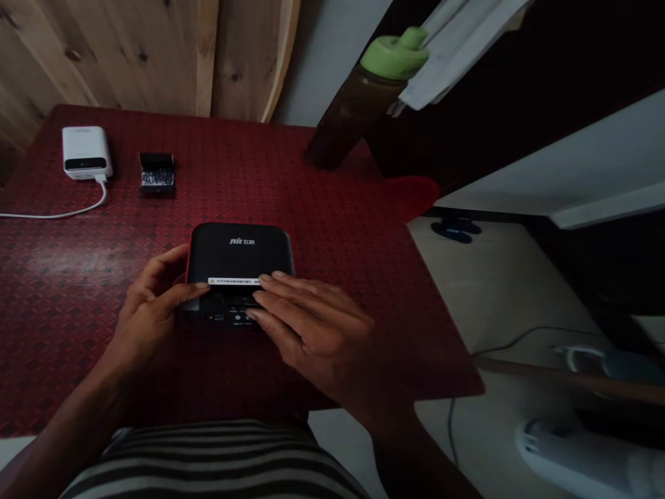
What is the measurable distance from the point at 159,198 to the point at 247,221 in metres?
0.166

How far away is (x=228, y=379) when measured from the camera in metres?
0.251

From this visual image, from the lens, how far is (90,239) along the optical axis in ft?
0.723

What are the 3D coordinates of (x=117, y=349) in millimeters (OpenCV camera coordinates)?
(-161, 108, 126)

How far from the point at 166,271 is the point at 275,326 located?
0.139 meters

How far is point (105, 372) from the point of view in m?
0.121

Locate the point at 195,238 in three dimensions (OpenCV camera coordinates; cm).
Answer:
(-14.5, -1.6, 21.4)

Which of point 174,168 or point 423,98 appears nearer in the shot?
point 174,168

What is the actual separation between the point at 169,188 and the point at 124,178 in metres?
0.095

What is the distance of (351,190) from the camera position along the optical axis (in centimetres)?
52.6

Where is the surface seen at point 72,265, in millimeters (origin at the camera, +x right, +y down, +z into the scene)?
(-347, 32, 197)

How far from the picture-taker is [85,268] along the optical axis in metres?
0.205

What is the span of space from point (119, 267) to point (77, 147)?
11.42 inches

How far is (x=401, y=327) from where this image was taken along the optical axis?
1.380ft

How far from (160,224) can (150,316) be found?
9.22 inches

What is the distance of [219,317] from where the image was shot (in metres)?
0.193

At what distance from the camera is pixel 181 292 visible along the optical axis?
16.4 cm

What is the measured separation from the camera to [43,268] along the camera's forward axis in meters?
0.176

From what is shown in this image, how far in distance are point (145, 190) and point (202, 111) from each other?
38.6 cm
